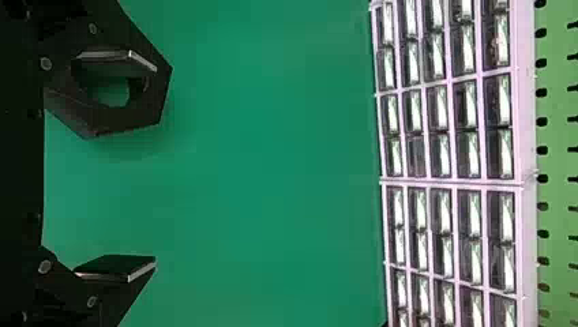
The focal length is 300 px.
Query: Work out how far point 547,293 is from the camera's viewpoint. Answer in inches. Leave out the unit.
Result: 20.7
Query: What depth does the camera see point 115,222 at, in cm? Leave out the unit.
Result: 30.1
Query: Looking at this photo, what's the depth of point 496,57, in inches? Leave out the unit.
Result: 16.3
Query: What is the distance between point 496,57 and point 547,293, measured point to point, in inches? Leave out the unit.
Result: 17.1
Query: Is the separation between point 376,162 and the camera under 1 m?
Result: Yes
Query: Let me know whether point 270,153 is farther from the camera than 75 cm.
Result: No
